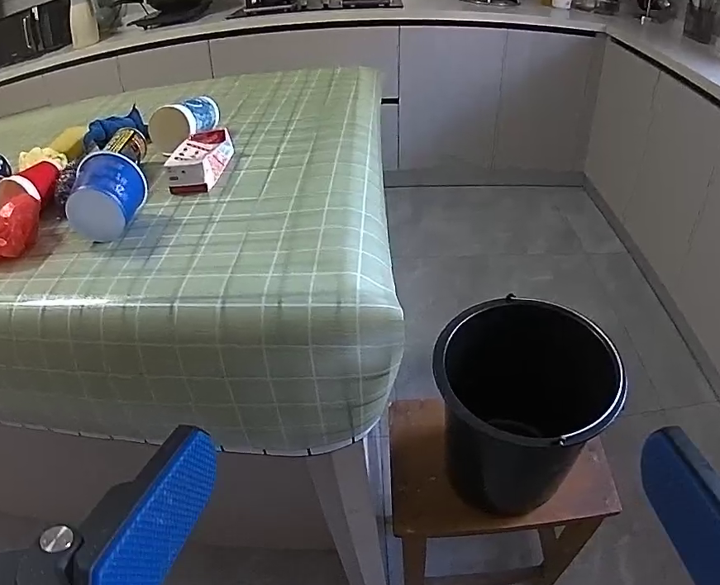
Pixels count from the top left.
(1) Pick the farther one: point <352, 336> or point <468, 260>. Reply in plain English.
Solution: For point <352, 336> versus point <468, 260>, the deeper object is point <468, 260>.
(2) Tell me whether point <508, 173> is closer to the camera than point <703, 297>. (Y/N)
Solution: N.
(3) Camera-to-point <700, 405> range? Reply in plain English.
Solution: Point <700, 405> appears at a camera distance of 1.23 metres.
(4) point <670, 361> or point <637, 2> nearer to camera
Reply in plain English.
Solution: The nearer to the camera, of point <670, 361> and point <637, 2>, is point <670, 361>.
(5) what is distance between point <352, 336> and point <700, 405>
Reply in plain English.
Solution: Point <700, 405> lies at a distance from point <352, 336> of about 1.34 metres.
